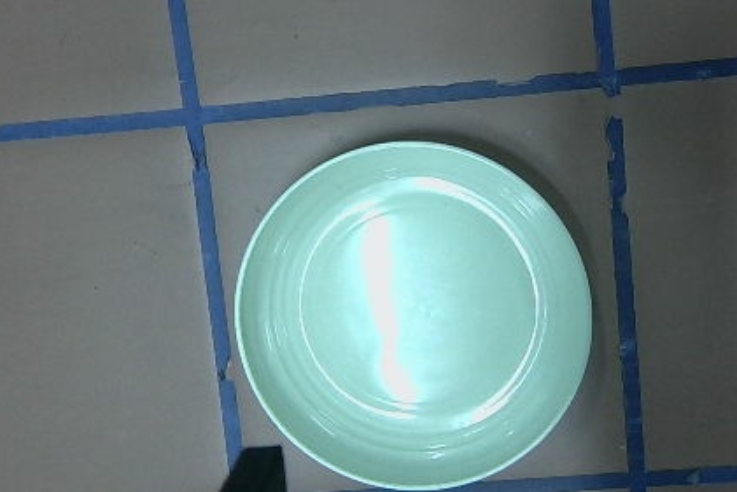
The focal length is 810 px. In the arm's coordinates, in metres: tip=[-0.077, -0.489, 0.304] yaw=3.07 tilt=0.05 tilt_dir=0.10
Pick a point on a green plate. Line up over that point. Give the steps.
Green plate: pixel (415, 316)
Spot straight below the gripper: (512, 208)
Gap right in the picture ≈ -0.058 m
Gap up in the picture ≈ -0.065 m
Picture right, in the arm's axes = (cos(yaw), sin(yaw)) = (cos(3.07), sin(3.07)) = (-0.997, 0.072)
Picture up, in the arm's axes = (-sin(yaw), cos(yaw)) = (-0.072, -0.997)
Move = gap right × picture right + gap up × picture up = -0.058 × (-0.997, 0.072) + (-0.065) × (-0.072, -0.997) = (0.063, 0.061) m
New position = tip + move = (-0.077, -0.489) + (0.063, 0.061) = (-0.014, -0.428) m
Distance to move = √(0.063² + 0.061²) = 0.088 m
Lined up already (within 0.02 m)? 0.088 ≥ 0.02, so no
